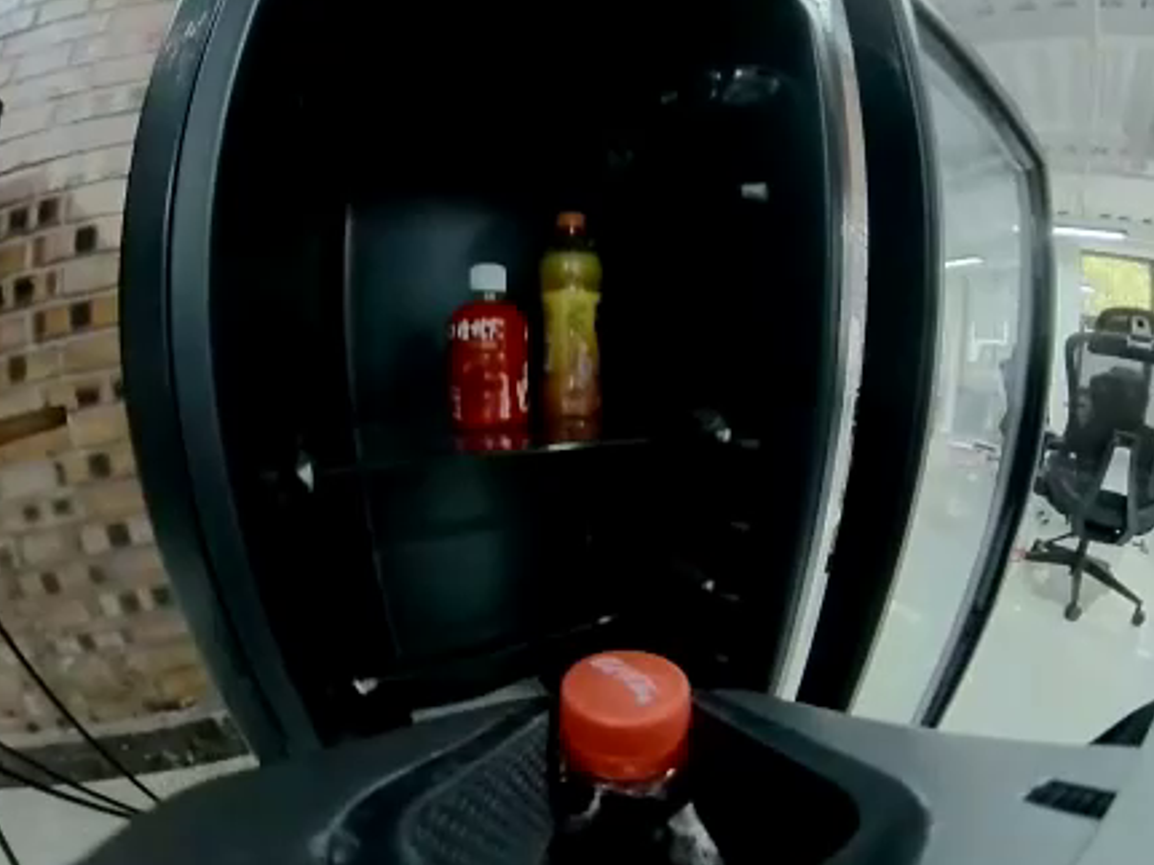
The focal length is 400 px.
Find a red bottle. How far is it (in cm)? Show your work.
Location: (491, 362)
Opposite edges: (451, 346), (526, 346)
Apparent size = 526 - 451 = 75 px
True size ≈ 6.2 cm
Distance = focal length × true size / apparent size = 400 × 6.2 / 75 = 33.1 cm
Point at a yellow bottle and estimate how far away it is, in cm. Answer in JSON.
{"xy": [571, 330], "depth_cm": 38.6}
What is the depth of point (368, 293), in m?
0.36
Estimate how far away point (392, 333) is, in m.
0.38
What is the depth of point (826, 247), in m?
0.23
